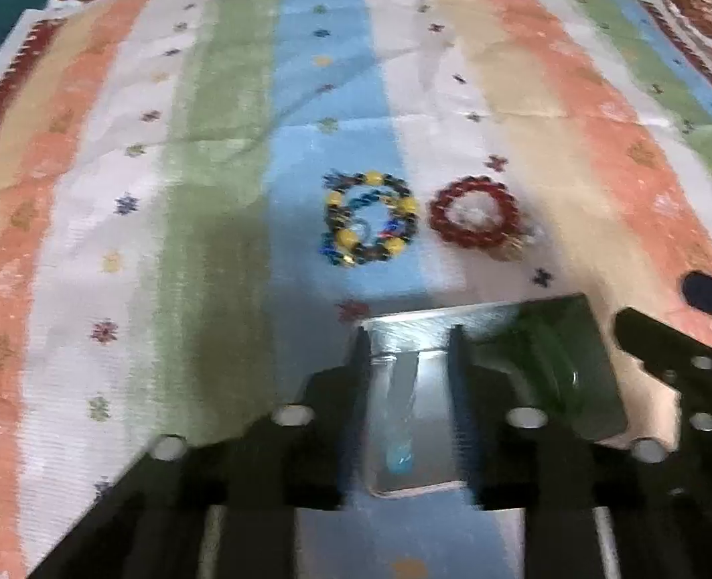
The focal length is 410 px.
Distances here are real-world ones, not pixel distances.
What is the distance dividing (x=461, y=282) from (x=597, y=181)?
184 mm

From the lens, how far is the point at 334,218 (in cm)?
31.6

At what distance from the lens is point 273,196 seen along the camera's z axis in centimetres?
32.5

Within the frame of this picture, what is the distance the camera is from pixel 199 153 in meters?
0.343

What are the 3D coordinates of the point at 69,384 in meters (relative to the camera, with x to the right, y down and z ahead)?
(-0.212, 0.076, 0.245)

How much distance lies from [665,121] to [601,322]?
33.7 cm

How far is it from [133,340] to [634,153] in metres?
0.505

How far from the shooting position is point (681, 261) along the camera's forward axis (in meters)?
0.299

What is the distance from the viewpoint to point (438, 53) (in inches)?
15.70

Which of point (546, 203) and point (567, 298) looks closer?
point (567, 298)

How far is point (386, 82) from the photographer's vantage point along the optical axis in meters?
0.379

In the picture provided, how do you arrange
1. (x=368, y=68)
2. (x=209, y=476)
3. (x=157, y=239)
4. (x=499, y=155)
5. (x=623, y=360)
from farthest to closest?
(x=368, y=68) → (x=499, y=155) → (x=157, y=239) → (x=623, y=360) → (x=209, y=476)

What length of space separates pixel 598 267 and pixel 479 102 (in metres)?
0.204

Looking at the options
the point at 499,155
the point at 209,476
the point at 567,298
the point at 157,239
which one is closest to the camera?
the point at 209,476

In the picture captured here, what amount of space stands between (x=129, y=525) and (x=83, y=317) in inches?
10.73

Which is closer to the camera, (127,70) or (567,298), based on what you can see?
(567,298)

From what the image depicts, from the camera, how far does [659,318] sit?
0.898 ft

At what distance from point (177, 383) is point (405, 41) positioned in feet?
1.406

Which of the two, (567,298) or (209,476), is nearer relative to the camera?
(209,476)

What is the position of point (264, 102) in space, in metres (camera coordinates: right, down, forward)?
(-0.094, -0.180, 0.371)

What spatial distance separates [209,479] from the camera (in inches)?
2.98

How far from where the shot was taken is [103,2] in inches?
18.99

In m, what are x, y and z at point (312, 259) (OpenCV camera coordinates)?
(-0.032, -0.022, 0.301)
